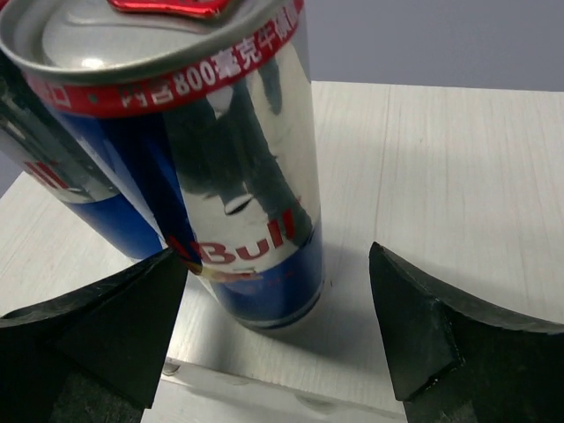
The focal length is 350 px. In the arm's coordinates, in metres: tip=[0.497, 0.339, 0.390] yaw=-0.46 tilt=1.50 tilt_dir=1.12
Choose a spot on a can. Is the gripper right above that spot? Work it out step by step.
Can: at (189, 105)
Where the gripper would land: (283, 271)
Gap right in the image ≈ 0.005 m (measured in the arm's xy plane; from this camera angle, the point appears left of the landing spot)
Gap up in the image ≈ -0.028 m (measured in the arm's xy plane; from this camera angle, the point appears above the landing spot)
Image right, in the arm's axes = (cos(yaw), sin(yaw)) = (cos(-0.46), sin(-0.46)) = (0.896, -0.444)
Image up, in the arm's axes = (-sin(yaw), cos(yaw)) = (0.444, 0.896)
Move = gap right × image right + gap up × image up = 0.005 × (0.896, -0.444) + (-0.028) × (0.444, 0.896) = (-0.008, -0.027) m
Goal = tip + move = (0.497, 0.339) + (-0.008, -0.027) = (0.489, 0.312) m
Length of the move = √((-0.008)² + (-0.027)²) = 0.028 m
Lined up (within 0.02 m)? 0.028 ≥ 0.02, so no
